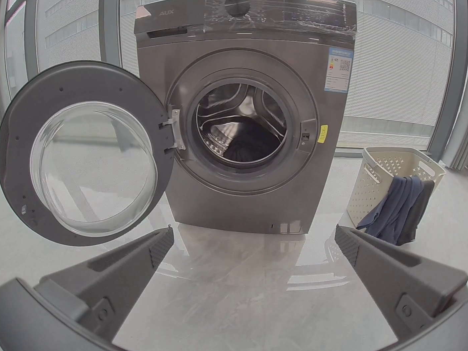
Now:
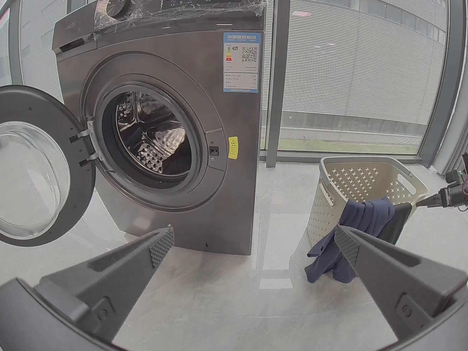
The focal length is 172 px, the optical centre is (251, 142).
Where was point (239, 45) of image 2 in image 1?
[339, 58]
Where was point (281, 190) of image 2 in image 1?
hidden
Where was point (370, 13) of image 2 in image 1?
[389, 24]
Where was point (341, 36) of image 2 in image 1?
[366, 44]
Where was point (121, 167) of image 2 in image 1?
[201, 155]
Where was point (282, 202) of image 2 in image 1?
hidden
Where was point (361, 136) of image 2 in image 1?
[379, 134]
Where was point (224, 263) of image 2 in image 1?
[285, 243]
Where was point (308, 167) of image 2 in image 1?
[335, 160]
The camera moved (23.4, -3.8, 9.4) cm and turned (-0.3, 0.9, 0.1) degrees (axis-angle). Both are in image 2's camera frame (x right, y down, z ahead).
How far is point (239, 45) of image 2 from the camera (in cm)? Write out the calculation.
Match in image 1: (339, 58)
Lens distortion: too large to triangulate
Depth ≈ 28.5 cm
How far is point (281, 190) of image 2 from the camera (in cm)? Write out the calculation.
Match in image 1: hidden, so can't triangulate
Depth ≈ 95.7 cm
